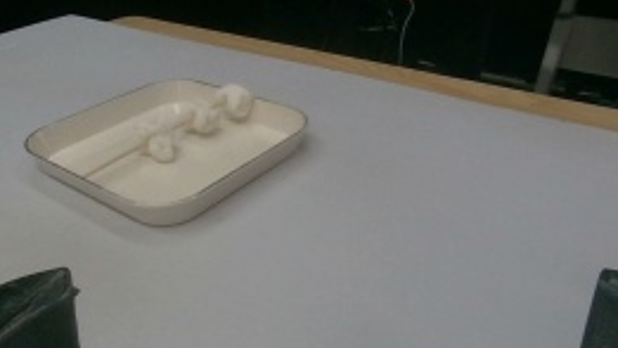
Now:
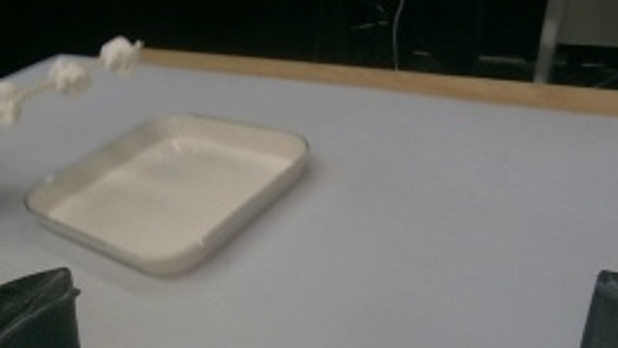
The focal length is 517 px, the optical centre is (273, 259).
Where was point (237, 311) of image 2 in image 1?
[224, 262]
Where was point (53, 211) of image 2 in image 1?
[52, 155]
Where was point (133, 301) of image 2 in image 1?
[124, 244]
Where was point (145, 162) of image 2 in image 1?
[147, 120]
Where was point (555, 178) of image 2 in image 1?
[537, 176]
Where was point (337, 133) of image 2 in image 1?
[336, 114]
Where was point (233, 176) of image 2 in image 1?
[231, 142]
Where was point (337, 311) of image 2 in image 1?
[319, 271]
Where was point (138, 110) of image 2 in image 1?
[144, 72]
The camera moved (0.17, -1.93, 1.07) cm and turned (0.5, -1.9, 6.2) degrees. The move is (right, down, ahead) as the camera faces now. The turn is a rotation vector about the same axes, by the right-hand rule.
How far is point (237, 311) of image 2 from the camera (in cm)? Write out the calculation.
Match in image 1: (224, 262)
Lens distortion: small
Corrected for the turn = (224, 262) rotated by (-0.5, 1.9, -6.2) degrees = (242, 271)
Parallax in y = 271 - 311 = -40 px
Pixels from centre = 271 - 259 = 12 px
Depth = (focal length * move down - pixels from centre * move ahead) / parallax = (517 * (-1.93) - 12 * 1.07) / (-40) = (-997.81 - 12.84) / (-40) = -1010.65 / (-40) = 25.3 cm
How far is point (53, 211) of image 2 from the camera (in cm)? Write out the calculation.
Match in image 1: (52, 155)
Lens distortion: small
Corrected for the turn = (52, 155) rotated by (-0.5, 1.9, -6.2) degrees = (63, 184)
Parallax in y = 184 - 211 = -27 px
Pixels from centre = 184 - 259 = -75 px
Depth = (focal length * move down - pixels from centre * move ahead) / parallax = (517 * (-1.93) - (-75) * 1.07) / (-27) = (-997.81 - (-80.25)) / (-27) = -917.56 / (-27) = 34.0 cm
